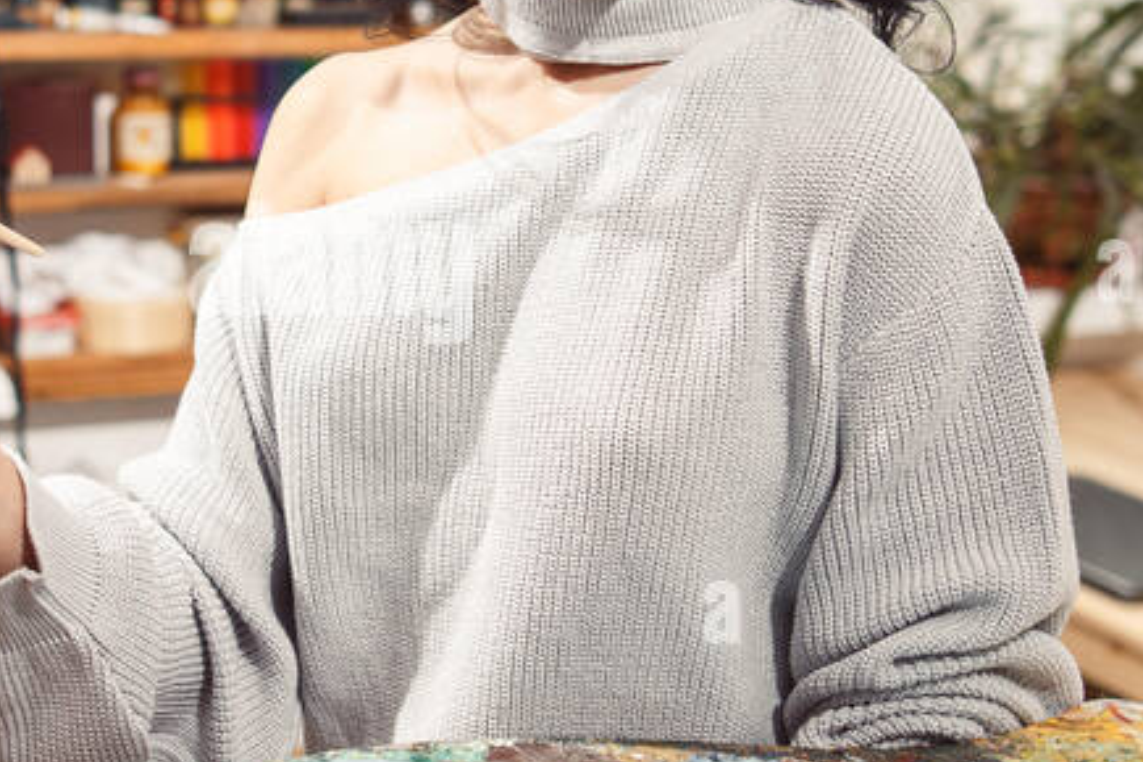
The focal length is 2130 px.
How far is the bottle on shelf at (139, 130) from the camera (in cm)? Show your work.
Endpoints: (144, 69), (143, 179)
Real size ≈ 13.8 cm
Apparent size = √((144 − 143)² + (179 − 69)²) = 110 px
Depth = focal length × real size / apparent size = 2130 × 13.8 / 110 = 267.2 cm
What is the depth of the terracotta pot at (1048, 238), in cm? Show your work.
Endpoints: (1056, 174), (1056, 288)
Real size ≈ 16.5 cm
Apparent size = 288 − 174 = 114 px
Depth = focal length × real size / apparent size = 2130 × 16.5 / 114 = 308.3 cm
